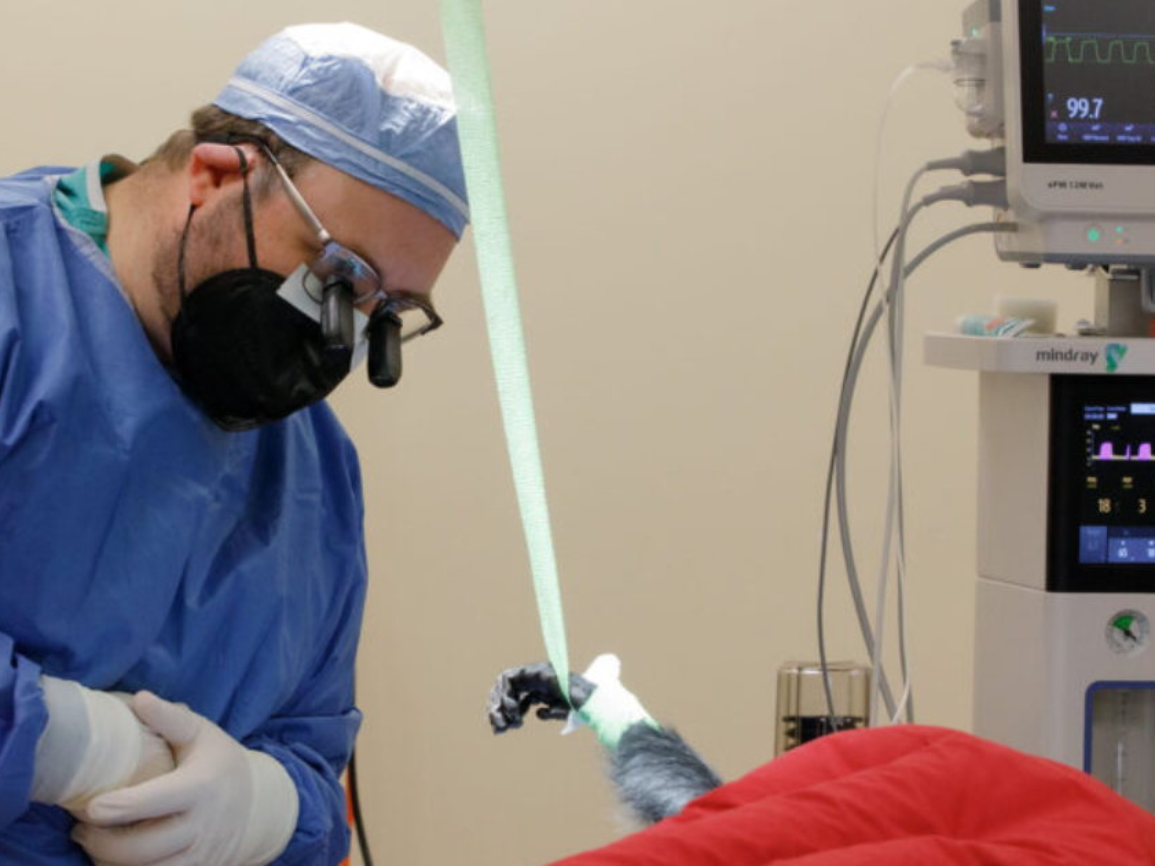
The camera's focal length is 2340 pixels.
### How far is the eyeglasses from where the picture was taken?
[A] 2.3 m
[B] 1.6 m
B

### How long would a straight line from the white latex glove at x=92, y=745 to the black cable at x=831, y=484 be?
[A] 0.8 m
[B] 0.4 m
A

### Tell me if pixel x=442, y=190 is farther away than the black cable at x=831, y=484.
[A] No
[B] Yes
A

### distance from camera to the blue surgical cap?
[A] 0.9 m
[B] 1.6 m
B

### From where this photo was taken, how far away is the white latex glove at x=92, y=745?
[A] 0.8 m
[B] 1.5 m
B

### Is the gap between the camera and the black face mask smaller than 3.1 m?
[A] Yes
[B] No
A

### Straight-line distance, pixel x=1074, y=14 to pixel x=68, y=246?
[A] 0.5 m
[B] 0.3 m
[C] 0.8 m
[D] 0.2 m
C

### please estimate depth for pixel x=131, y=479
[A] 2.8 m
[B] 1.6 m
B

